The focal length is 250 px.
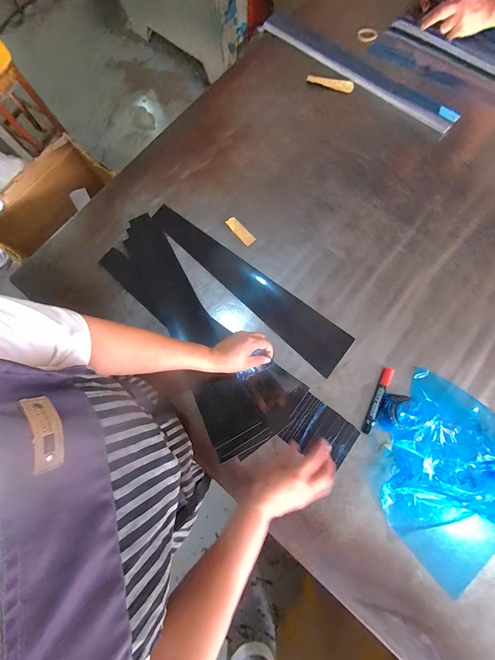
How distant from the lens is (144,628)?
205mm

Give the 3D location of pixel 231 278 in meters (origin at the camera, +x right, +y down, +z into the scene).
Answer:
(-0.036, -0.118, 0.577)

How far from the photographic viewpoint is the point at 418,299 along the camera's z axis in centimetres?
54.1

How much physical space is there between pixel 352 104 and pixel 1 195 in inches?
44.14

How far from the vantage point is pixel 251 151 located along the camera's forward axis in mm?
639

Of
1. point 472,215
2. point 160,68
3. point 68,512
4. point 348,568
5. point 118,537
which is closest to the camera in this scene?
point 68,512

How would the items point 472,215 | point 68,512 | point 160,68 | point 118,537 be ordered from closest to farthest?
point 68,512 → point 118,537 → point 472,215 → point 160,68

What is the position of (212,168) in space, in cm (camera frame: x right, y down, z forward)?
(-8.8, -41.2, 64.1)

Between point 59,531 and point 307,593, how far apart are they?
1385 mm

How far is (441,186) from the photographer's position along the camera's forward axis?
59.4cm

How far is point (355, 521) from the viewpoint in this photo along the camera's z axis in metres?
0.468

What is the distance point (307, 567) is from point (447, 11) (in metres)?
1.319

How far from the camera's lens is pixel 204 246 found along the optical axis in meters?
0.592

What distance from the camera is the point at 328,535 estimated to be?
0.467m

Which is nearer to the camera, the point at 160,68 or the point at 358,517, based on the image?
the point at 358,517

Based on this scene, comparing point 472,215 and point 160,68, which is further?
point 160,68

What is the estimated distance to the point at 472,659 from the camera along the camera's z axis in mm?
423

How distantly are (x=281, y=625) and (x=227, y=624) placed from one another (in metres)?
1.207

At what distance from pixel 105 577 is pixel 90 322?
10.77 inches

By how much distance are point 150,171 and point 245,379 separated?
585 millimetres

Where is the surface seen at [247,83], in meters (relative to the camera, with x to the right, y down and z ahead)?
(0.001, -0.715, 0.729)

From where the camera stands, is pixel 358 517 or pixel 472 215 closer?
pixel 358 517

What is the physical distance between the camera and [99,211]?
2.096 ft
